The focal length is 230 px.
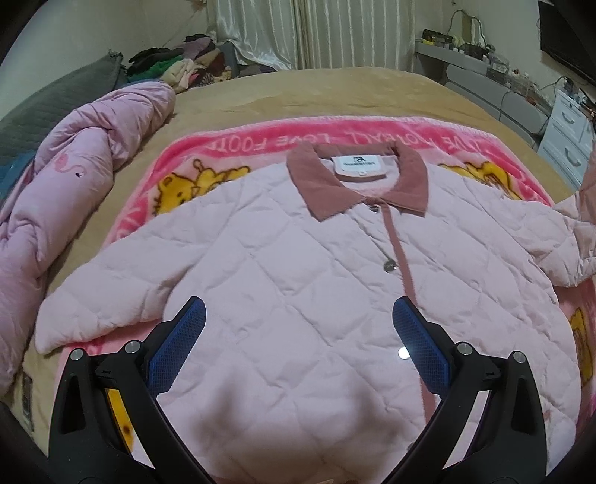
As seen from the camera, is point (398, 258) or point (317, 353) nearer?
point (317, 353)

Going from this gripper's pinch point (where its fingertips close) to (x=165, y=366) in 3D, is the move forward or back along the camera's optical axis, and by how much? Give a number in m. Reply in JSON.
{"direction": "back", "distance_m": 0.065}

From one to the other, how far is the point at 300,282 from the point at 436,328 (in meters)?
0.180

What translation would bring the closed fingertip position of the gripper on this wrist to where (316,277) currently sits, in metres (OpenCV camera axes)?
(0.021, 0.009, 0.120)

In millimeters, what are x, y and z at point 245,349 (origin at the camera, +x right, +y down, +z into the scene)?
(-52, 113, 208)

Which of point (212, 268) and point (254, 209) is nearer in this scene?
point (212, 268)

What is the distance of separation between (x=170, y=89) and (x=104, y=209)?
2.109 feet

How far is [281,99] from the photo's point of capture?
0.757 metres

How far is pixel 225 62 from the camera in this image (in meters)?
1.731

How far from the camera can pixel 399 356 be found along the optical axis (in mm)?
186

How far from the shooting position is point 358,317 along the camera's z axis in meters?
0.216

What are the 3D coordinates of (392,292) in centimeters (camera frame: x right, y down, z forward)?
(10.2, 6.0, 22.9)

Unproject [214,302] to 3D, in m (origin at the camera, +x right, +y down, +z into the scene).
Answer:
(-0.094, 0.073, 0.240)

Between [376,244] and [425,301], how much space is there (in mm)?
94

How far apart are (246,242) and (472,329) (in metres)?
0.295

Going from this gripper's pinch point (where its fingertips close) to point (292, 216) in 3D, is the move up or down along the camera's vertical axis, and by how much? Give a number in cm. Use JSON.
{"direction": "up", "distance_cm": 6.3}

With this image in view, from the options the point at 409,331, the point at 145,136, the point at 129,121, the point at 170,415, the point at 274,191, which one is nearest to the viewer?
the point at 409,331

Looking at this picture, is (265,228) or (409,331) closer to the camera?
(409,331)

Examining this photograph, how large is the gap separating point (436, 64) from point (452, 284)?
9.143ft

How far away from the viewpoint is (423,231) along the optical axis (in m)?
0.276

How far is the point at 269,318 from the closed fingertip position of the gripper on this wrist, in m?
0.110

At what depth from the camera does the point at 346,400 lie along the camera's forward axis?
16.3 centimetres

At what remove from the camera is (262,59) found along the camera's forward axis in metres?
1.799

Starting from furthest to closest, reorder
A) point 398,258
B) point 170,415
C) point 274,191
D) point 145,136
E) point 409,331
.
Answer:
point 145,136, point 274,191, point 398,258, point 170,415, point 409,331

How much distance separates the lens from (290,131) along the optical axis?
1.730 feet

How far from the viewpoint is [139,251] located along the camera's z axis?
29.4 centimetres

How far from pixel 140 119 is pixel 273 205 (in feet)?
2.440
